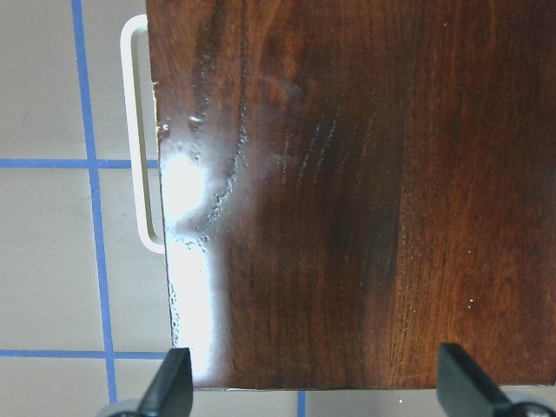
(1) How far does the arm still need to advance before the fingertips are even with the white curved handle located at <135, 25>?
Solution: Around 0.129 meters forward.
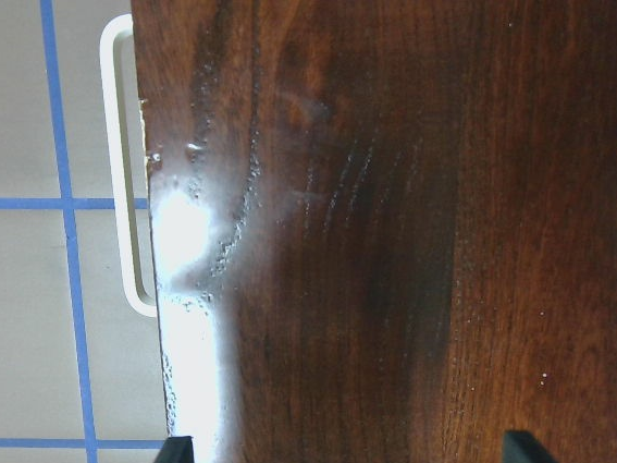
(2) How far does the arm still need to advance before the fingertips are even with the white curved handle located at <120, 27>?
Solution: Around 0.126 meters forward.
